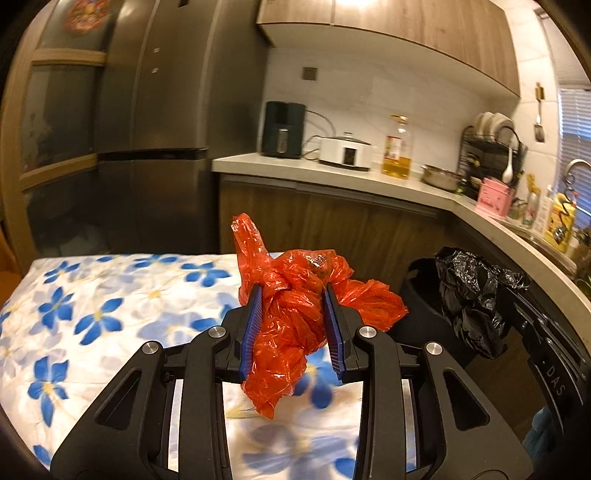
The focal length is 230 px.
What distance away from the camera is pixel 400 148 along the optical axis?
1009 millimetres

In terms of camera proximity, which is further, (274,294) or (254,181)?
(254,181)

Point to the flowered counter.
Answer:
(92,314)

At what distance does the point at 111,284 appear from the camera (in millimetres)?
307

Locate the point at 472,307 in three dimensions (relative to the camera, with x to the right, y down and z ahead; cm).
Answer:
(12.6, 5.1, 11.4)

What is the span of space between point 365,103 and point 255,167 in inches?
33.21

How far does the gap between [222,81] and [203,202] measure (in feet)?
1.662

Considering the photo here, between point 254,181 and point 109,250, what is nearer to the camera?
point 254,181

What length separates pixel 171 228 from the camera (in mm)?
855

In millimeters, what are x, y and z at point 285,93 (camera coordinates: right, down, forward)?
(-47, -864, 1187)

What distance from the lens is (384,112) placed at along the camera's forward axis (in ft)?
3.723

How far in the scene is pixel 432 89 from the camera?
1002 millimetres

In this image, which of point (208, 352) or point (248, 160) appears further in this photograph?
point (248, 160)

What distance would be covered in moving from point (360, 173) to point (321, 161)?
0.287 m

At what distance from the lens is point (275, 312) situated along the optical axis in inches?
4.37

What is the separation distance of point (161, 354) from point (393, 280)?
1012 millimetres

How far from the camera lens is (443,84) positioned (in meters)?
0.962

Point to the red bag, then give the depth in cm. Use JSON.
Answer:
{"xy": [296, 314], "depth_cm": 10.8}

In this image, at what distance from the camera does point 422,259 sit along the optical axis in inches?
16.02
